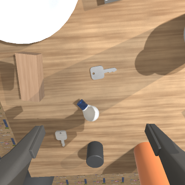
- Check whether the cup @ (x=149, y=165) sits less than 5 inches away from the jaw tips. True or false?
= False.
- how much further does the gripper need to advance to be level with the cylinder @ (x=95, y=154)
Report lengths in inches.
= 2.5
- Must the end effector translate rightward to align with the block @ (x=30, y=75)? True or false?
= False.
- Would a 2 inches advance of the TCP along its approach vector fall short of the key @ (x=100, y=72)? True or false?
= True.
